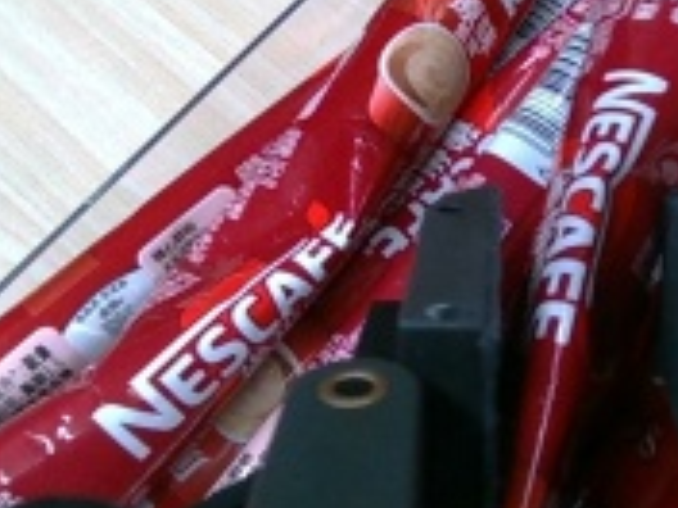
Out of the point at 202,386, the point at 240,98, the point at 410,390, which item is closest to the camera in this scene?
the point at 410,390

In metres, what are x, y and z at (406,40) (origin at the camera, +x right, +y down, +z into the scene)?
(0.010, -0.031, 0.119)

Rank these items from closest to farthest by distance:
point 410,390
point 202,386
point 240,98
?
point 410,390, point 202,386, point 240,98

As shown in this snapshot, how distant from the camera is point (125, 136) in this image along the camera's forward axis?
225mm

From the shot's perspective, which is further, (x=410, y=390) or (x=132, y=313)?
(x=132, y=313)

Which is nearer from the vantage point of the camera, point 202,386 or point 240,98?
point 202,386

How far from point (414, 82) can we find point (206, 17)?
0.14m

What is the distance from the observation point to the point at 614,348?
3.40 inches

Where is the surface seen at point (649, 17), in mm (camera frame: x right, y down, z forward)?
(40, -31, 101)

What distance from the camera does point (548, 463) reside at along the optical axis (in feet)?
0.24

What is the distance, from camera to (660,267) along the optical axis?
0.09 metres

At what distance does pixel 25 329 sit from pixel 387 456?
7.2 cm

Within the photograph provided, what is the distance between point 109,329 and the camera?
0.392 ft

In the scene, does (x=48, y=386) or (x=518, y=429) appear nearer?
(x=518, y=429)

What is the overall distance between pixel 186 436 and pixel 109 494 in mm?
11

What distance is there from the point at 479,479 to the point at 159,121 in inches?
6.77

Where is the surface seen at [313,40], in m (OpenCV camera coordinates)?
(-0.006, -0.058, 0.227)

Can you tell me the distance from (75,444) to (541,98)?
0.07 meters

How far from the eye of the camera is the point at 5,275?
21.1cm

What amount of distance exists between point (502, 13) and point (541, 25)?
0.048ft

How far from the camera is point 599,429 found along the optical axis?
0.286ft

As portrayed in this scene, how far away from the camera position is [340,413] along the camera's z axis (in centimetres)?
6.7

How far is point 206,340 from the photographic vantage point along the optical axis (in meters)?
0.11
